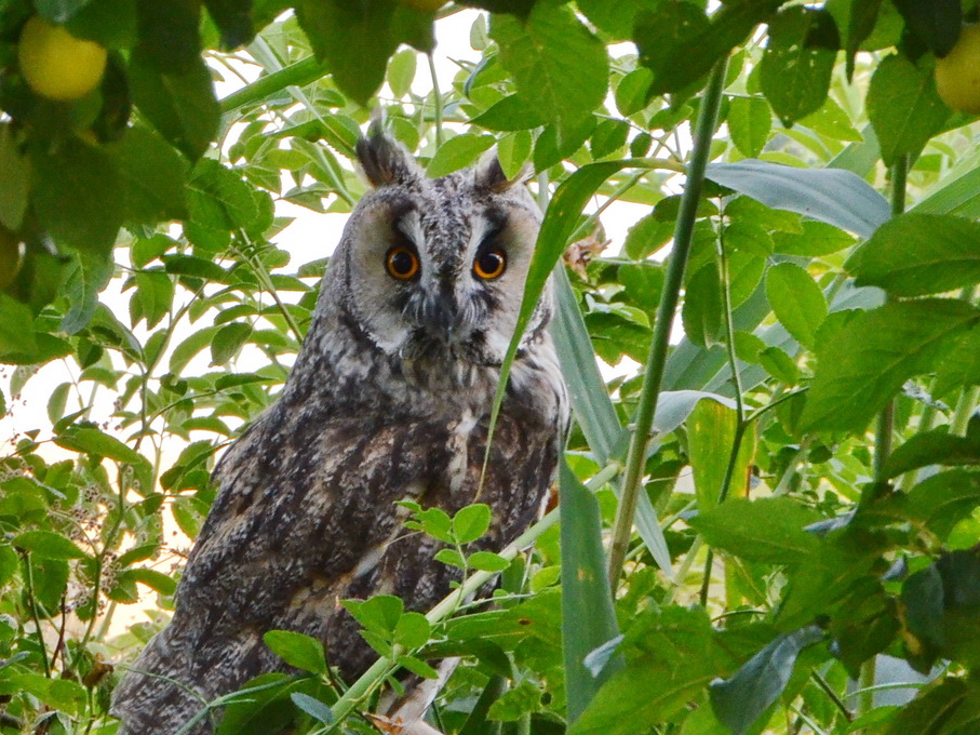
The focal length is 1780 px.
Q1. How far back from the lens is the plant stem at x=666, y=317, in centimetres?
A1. 75 centimetres

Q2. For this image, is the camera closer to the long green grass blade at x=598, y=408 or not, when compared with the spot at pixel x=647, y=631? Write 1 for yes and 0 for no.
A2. 0

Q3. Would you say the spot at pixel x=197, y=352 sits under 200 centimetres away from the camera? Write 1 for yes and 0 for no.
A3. 1

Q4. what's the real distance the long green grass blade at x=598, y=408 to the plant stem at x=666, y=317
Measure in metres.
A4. 0.13 metres

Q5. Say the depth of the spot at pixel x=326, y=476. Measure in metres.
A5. 1.22 metres

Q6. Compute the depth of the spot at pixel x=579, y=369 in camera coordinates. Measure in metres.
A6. 0.87 metres

